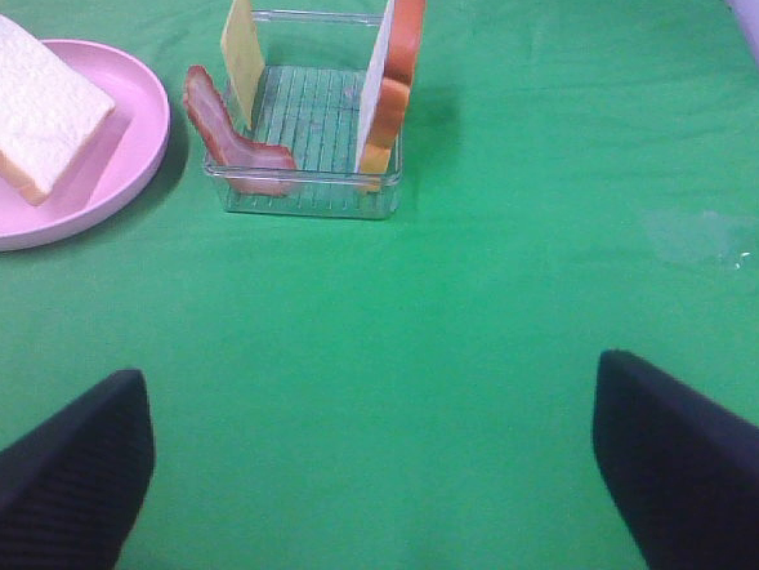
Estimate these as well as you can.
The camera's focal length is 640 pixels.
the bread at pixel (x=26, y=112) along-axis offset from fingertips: 0.345 meters.
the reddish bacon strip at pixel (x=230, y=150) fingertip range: 0.354 meters.
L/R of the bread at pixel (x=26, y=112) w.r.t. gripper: Left.
